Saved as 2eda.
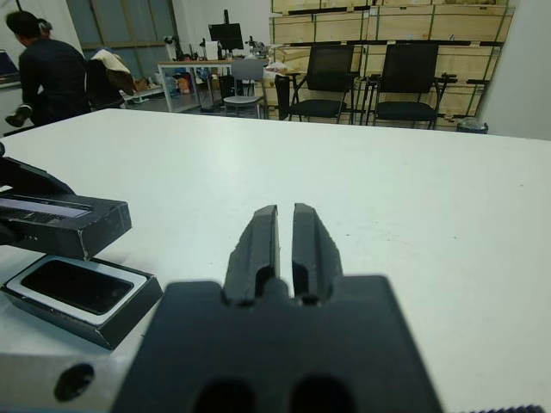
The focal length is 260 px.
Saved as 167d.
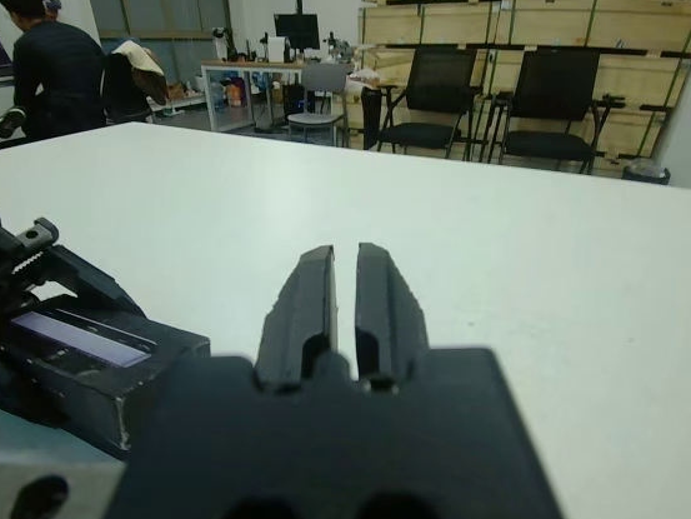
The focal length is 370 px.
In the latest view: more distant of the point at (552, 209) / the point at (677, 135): point at (677, 135)
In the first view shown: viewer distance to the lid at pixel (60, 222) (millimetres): 173
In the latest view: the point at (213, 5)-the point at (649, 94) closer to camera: point at (649, 94)
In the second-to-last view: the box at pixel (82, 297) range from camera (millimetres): 171
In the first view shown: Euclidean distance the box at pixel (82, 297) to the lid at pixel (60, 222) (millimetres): 53
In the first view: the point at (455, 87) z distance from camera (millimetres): 2599
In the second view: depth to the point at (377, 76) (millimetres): 3024
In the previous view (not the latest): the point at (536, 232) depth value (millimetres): 255
